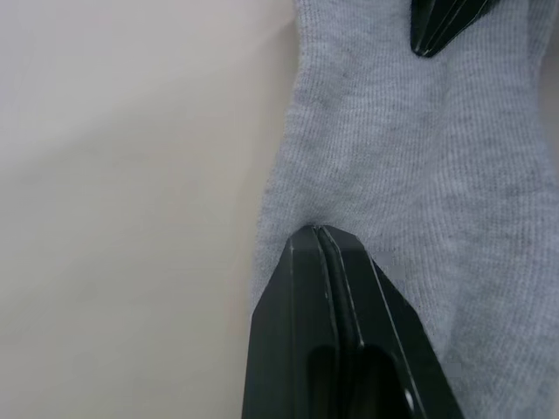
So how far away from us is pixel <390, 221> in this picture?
9.2 cm, roughly.
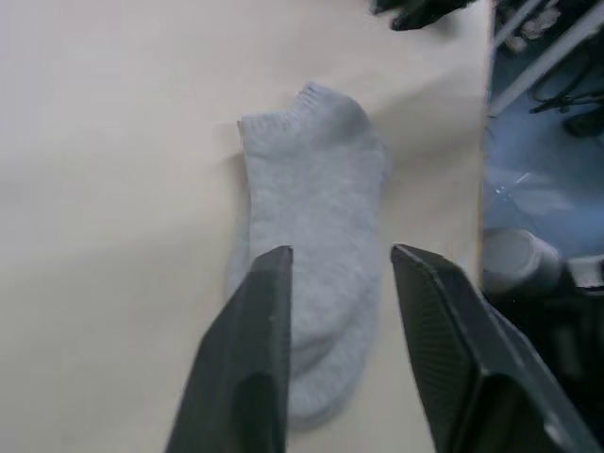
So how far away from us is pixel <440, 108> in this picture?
28.1 cm, roughly.
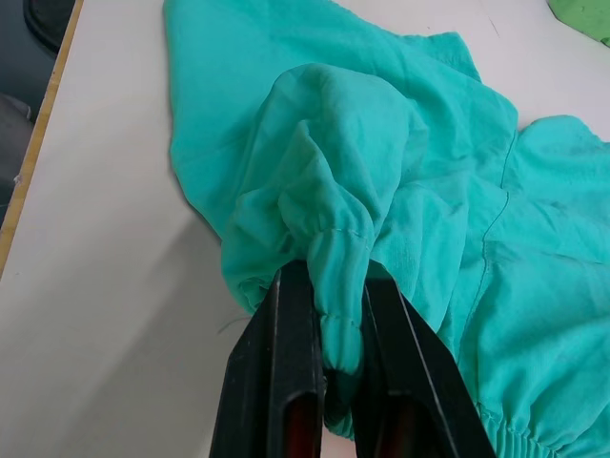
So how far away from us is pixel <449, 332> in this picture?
14.4 cm, roughly.
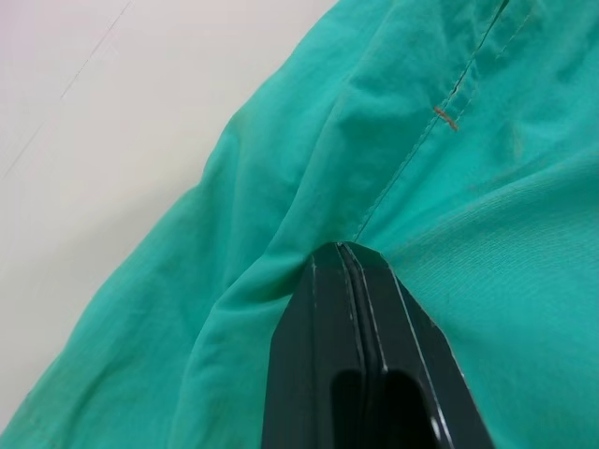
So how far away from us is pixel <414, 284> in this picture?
8.8 cm, roughly.
